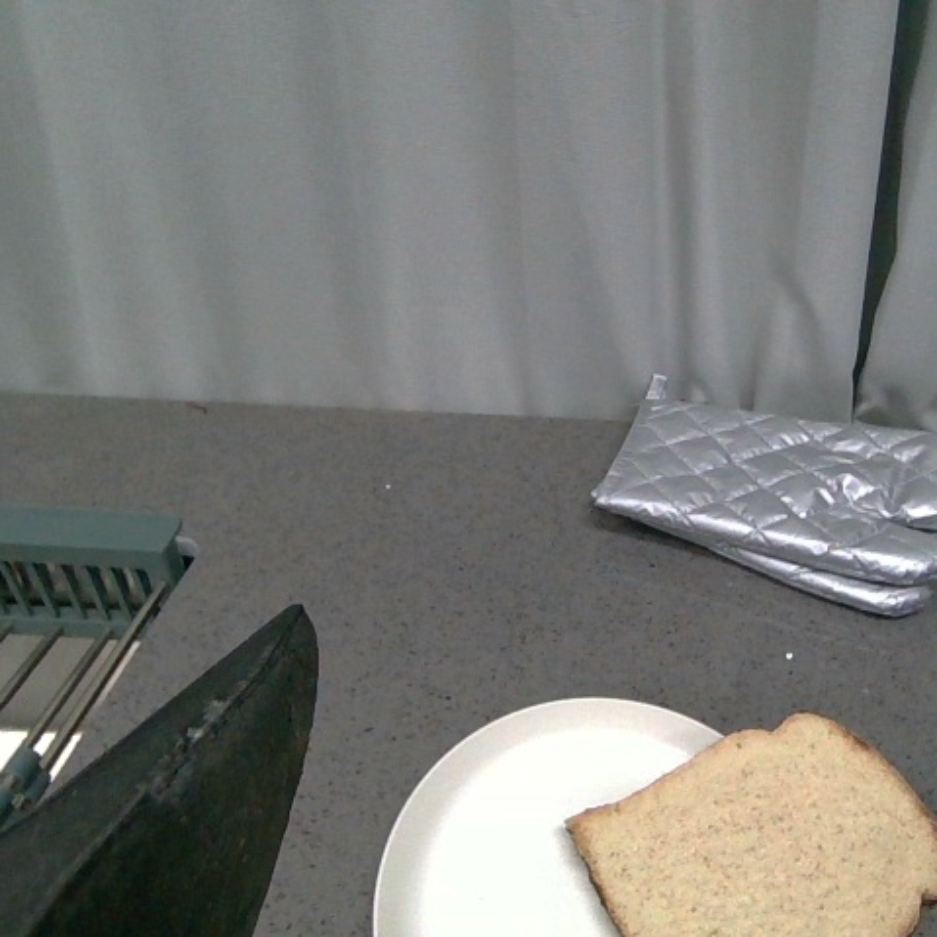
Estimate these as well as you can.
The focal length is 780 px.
The gripper's remaining advance to be level with the bread is 0.128 m.
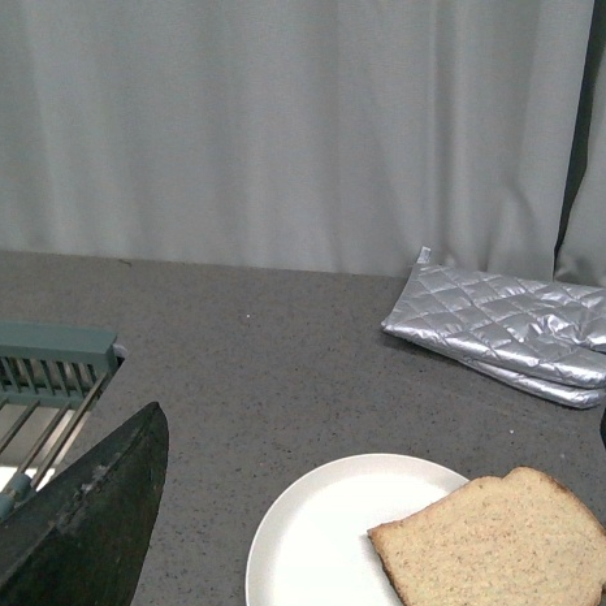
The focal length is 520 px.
The gripper's remaining advance to be level with the bread is 0.131 m.
